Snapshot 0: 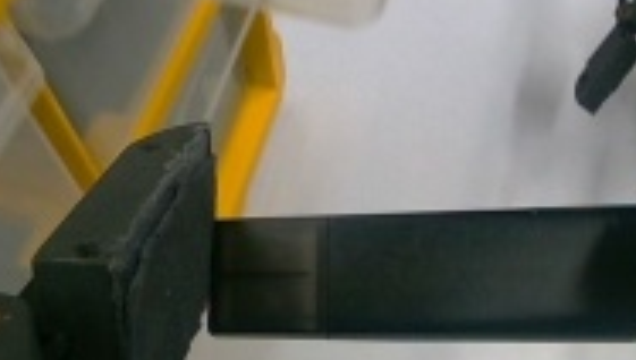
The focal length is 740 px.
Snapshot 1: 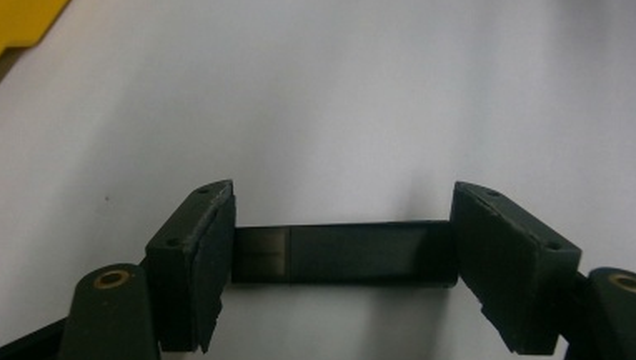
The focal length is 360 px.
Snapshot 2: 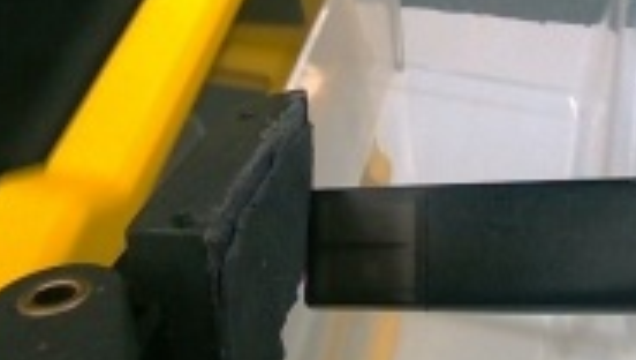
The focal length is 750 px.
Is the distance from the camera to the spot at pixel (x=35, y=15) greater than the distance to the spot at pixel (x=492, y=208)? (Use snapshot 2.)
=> yes
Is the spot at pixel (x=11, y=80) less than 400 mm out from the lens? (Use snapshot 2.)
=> yes
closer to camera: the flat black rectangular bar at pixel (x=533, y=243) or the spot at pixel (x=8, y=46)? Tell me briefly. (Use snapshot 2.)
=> Looks like the flat black rectangular bar at pixel (x=533, y=243).
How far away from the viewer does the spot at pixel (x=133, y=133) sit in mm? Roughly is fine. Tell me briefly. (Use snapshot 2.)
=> Maybe 135 mm.
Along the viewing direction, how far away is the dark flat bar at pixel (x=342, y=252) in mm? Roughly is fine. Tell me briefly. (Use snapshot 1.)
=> Roughly 85 mm.
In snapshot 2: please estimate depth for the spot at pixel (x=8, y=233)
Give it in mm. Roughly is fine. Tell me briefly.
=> It's about 126 mm away.
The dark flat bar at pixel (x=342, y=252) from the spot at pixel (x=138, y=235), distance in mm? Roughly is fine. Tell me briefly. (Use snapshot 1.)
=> I get 66 mm.
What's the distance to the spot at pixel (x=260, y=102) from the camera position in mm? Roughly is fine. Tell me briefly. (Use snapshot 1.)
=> About 131 mm.
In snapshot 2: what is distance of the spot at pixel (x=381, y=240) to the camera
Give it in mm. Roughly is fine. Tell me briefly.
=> 86 mm from the camera.
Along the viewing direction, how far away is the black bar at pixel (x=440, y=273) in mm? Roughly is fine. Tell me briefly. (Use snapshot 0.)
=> Approximately 85 mm.
